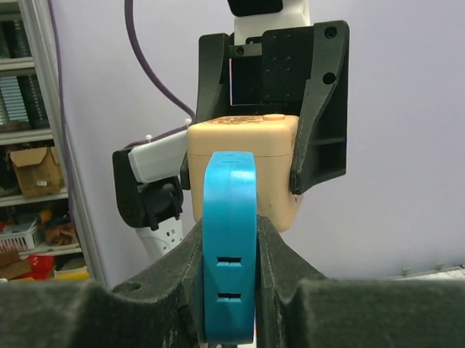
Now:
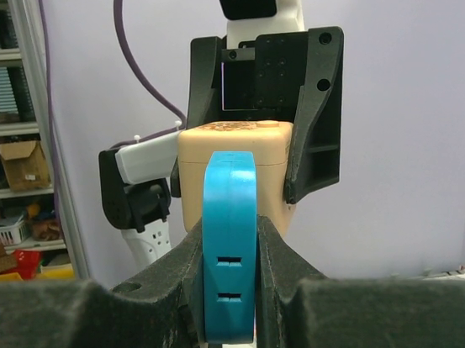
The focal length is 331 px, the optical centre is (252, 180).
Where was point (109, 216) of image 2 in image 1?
[124, 215]
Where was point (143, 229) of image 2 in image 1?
[157, 227]
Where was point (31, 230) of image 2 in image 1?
[44, 235]
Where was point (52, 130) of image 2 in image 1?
[65, 135]
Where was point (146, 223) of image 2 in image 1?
[160, 221]
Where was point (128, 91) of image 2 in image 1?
[138, 94]
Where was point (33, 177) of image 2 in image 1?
[44, 183]
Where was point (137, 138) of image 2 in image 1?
[149, 137]
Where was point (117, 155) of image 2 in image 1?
[130, 154]
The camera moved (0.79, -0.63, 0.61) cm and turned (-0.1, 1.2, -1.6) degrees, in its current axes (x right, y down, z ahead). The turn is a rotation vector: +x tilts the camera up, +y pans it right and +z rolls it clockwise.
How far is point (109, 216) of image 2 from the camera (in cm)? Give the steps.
Match in image 1: (124, 215)
Lens distortion: small
With the camera's turn undone = (124, 215) rotated by (0.1, -1.2, 1.6) degrees = (115, 211)
Parallax in x = 115 - 109 = 6 px, too small to triangulate
Depth: about 51.3 cm
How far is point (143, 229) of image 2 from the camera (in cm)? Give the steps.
Match in image 1: (157, 227)
Lens distortion: small
With the camera's turn undone = (157, 227) rotated by (0.1, -1.2, 1.6) degrees = (148, 224)
Parallax in x = 148 - 143 = 5 px, too small to triangulate
Depth: about 51.3 cm
